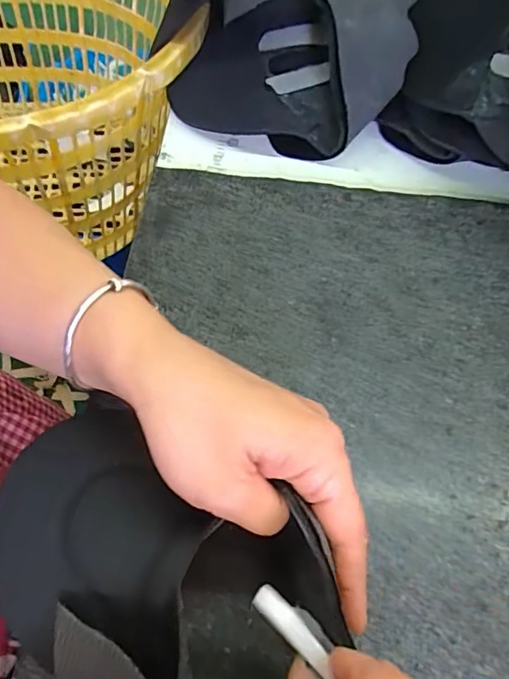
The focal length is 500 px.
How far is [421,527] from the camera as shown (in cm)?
31.4

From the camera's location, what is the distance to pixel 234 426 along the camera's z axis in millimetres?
202

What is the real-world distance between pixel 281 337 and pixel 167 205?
0.478ft

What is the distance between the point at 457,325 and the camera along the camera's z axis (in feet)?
1.264

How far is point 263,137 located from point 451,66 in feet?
0.544

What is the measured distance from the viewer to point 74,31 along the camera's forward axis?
708 mm

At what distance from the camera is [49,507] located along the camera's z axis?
0.740ft

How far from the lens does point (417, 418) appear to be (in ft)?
1.137

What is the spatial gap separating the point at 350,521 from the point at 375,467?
0.385 feet

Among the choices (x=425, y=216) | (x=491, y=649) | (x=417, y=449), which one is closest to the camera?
(x=491, y=649)

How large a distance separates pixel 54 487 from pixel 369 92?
0.405 metres

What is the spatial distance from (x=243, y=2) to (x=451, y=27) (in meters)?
0.184

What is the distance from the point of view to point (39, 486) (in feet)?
0.745

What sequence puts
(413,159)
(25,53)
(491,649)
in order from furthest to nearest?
(25,53), (413,159), (491,649)

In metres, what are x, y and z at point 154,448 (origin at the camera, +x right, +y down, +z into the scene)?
(-0.044, 0.047, 0.208)

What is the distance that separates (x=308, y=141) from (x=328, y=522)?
1.138ft

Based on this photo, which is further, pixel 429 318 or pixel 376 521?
pixel 429 318

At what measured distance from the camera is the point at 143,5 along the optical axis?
648mm

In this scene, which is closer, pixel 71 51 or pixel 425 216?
pixel 425 216

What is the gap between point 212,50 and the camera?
0.473 metres

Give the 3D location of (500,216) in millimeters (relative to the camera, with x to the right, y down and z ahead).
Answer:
(194, -99, 438)

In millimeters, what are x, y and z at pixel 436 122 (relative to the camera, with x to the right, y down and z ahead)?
(149, -182, 449)

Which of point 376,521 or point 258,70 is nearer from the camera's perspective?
point 376,521
